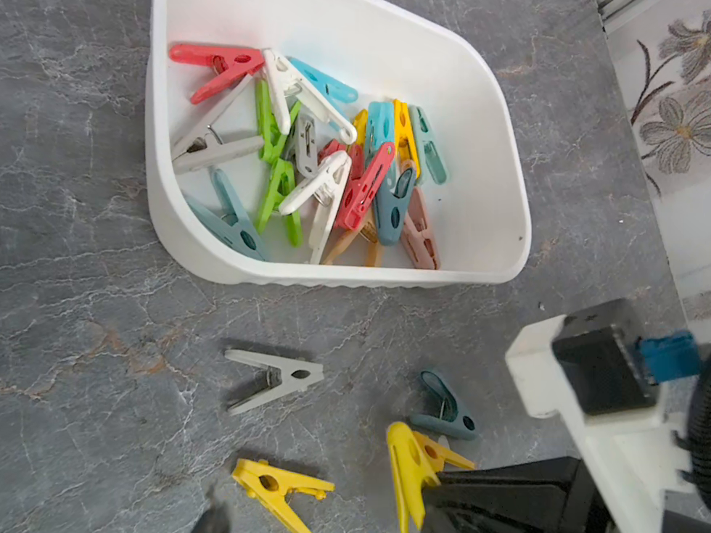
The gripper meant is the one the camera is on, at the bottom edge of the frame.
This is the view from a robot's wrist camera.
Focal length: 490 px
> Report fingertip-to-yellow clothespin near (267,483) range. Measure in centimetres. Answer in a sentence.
The yellow clothespin near (267,483) is 16.3 cm away.
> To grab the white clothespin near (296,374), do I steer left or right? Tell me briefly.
Left for the white clothespin near (296,374).
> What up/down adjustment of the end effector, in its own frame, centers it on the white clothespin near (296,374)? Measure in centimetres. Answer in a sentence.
You'd move 8.7 cm down.
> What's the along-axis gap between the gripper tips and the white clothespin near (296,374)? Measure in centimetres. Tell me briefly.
Approximately 14.6 cm.
